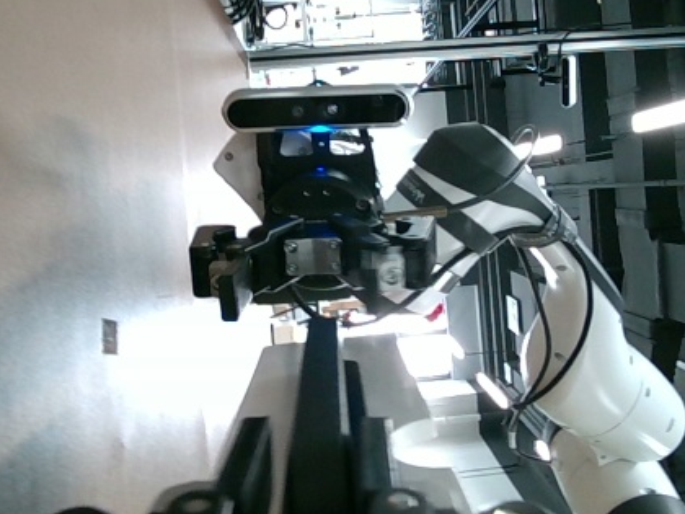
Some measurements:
what depth is the surface at (x=307, y=438) at
[inches] Reply in plain English. Somewhere near 5.6 inches.
Estimate the camera's range to the surface at (x=70, y=397). [inches] Reply in plain English. The camera is 14.7 inches from the surface at (x=70, y=397).
Find any bar. Give the pixel, then the depth in inches. (x=317, y=436), 5.6 inches
